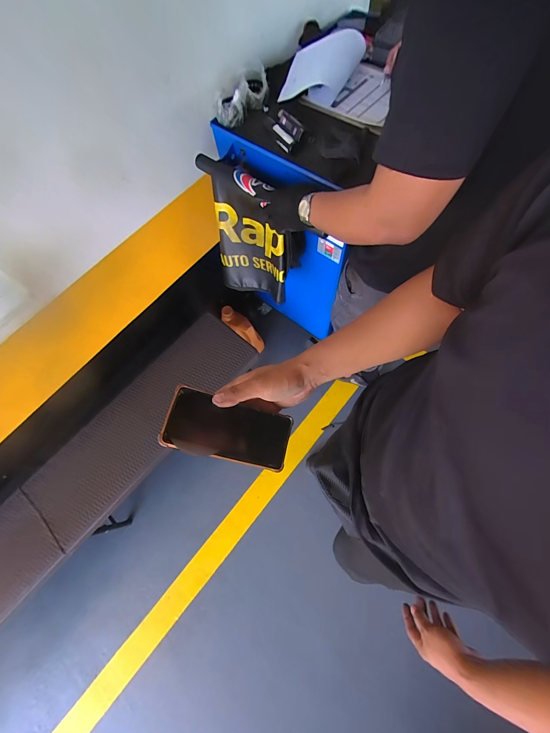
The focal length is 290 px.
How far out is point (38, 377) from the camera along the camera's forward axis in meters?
0.929

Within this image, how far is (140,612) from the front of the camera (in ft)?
3.901

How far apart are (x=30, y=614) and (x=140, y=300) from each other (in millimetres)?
1320

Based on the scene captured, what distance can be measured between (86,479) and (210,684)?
0.932 meters

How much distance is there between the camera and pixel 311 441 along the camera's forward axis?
1.366m

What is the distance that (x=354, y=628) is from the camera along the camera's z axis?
1.183m

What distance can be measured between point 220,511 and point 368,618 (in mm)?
721

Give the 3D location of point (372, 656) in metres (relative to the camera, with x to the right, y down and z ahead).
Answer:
(0.377, 1.107, 1.139)

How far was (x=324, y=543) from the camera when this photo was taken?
1.265m

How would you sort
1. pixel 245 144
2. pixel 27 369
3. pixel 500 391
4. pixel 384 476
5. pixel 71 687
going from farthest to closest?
pixel 71 687 → pixel 27 369 → pixel 245 144 → pixel 384 476 → pixel 500 391

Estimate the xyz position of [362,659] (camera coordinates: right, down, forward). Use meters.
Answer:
(0.338, 1.125, 1.144)

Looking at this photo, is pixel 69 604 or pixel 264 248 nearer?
pixel 264 248

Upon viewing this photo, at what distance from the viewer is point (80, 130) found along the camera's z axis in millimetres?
744

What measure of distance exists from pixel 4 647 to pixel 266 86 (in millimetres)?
2137

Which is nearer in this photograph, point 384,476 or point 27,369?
point 384,476

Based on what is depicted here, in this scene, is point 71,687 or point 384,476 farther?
point 71,687

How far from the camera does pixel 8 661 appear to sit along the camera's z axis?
1150 millimetres

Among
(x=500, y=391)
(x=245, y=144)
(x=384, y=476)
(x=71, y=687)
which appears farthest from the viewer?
(x=71, y=687)

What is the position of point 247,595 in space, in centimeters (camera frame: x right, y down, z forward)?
(-11.1, 94.9, 123.6)

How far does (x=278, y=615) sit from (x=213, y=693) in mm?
348

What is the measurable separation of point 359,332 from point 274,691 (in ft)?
4.969

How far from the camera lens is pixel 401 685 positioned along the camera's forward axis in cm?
109.1

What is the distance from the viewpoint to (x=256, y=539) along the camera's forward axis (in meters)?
1.290
